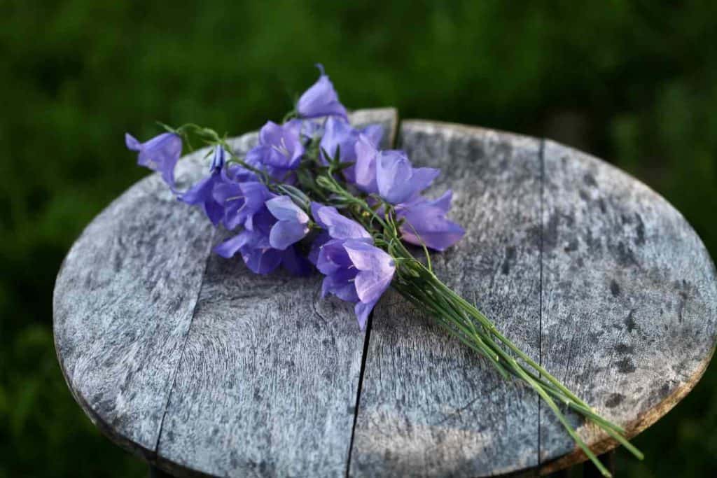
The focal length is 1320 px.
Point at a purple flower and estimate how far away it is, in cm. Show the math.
Position in the image: (350, 262)
Edges: (316, 203), (372, 307)
Size in pixels = sqrt((372 - 316)**2 + (307 - 203)**2) = 118 px
True size ~ 5.3 cm
Distance = focal length * true size / size in pixels = 1320 * 5.3 / 118 = 59.3 cm
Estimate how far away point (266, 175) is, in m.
0.63
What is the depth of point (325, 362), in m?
0.58
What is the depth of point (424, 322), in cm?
60.2
